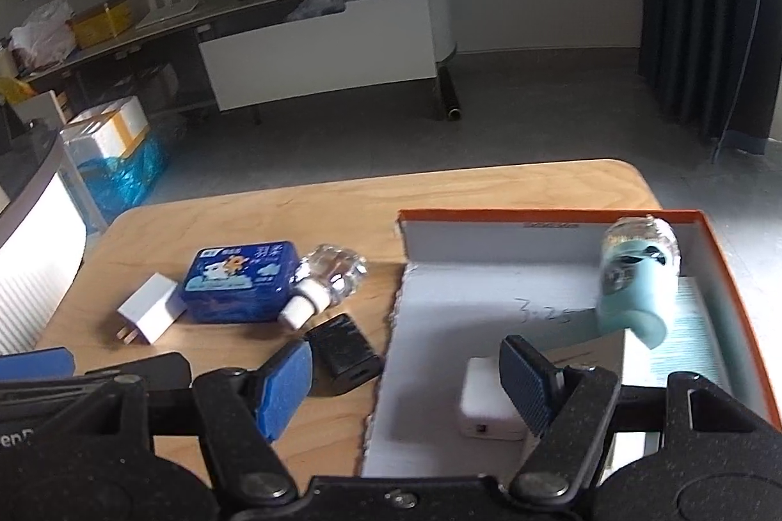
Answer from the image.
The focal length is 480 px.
How long is it, the bottle at (327, 273)?
About 7.1 centimeters, I think.

What is the depth value of the bottle at (327, 273)?
The depth is 33.9 centimeters.

